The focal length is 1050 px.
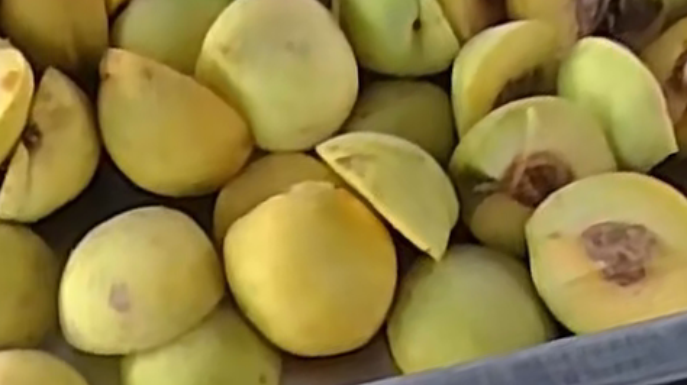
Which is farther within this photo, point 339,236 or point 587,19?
point 587,19

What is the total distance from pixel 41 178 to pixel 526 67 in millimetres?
189

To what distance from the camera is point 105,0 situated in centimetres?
40.4

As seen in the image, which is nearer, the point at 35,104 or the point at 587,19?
the point at 35,104

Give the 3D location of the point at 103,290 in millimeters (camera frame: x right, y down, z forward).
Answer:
(-82, 33, 358)

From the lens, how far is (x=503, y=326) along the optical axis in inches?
14.28

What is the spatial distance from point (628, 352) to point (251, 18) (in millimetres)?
175

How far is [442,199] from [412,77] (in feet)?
0.23

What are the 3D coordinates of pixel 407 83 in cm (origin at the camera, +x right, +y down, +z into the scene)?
(2.6, -4.3, 42.1)

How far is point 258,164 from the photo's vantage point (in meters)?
0.40

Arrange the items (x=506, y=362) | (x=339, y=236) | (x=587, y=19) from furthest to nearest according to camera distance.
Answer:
1. (x=587, y=19)
2. (x=339, y=236)
3. (x=506, y=362)

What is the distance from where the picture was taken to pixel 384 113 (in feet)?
1.35

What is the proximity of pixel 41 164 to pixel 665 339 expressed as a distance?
0.719 feet

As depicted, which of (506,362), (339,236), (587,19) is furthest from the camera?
(587,19)

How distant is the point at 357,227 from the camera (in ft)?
1.19

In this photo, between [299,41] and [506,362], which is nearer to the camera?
[506,362]

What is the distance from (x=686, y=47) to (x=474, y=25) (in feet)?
0.28

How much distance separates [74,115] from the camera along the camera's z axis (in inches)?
14.85

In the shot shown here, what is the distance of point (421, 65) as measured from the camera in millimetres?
416

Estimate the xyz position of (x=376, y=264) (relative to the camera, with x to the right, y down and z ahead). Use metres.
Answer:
(0.011, 0.025, 0.368)

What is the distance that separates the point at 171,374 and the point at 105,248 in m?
0.05

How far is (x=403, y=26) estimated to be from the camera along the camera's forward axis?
0.41 metres

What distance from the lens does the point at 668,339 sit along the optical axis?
329 millimetres
